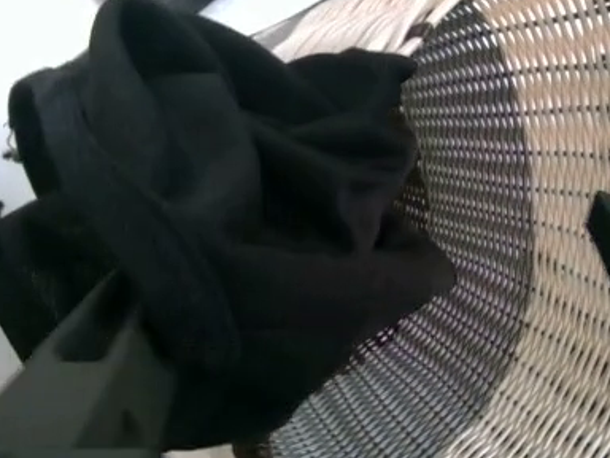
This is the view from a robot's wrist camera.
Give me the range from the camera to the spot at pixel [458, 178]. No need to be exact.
Approximately 51 cm
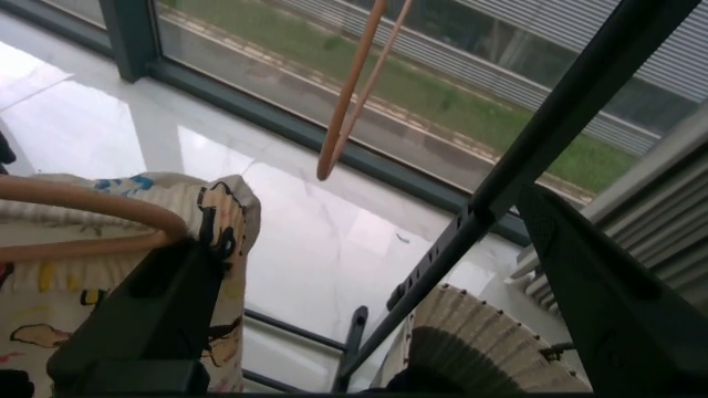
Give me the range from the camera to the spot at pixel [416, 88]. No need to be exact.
Approximately 115 cm
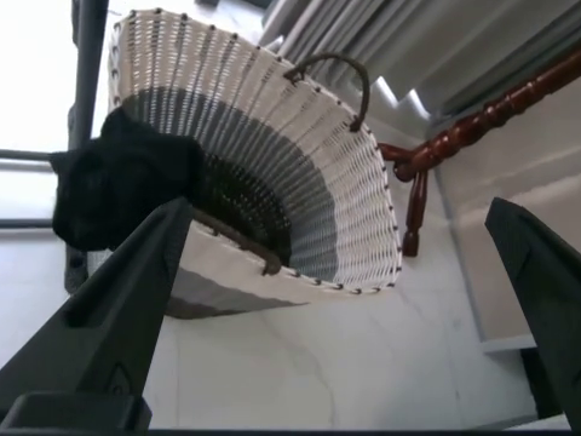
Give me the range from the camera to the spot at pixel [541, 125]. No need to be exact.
Approximately 122 cm
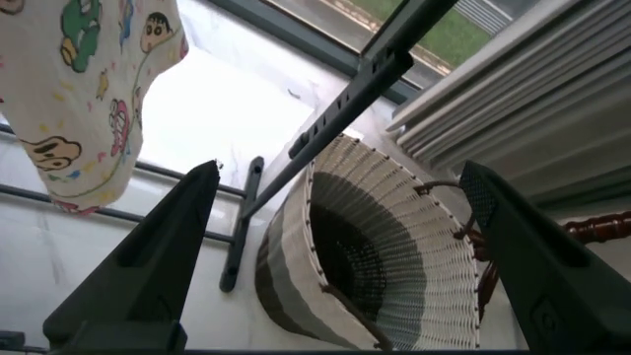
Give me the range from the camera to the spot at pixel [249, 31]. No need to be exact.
Approximately 113 cm
